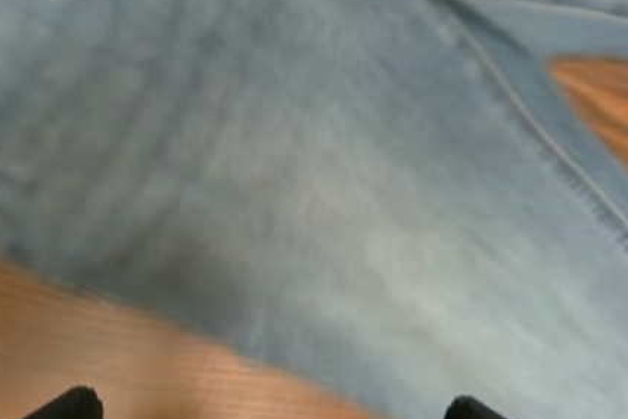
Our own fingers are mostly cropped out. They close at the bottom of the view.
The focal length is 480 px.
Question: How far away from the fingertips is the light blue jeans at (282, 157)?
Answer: Around 18 cm

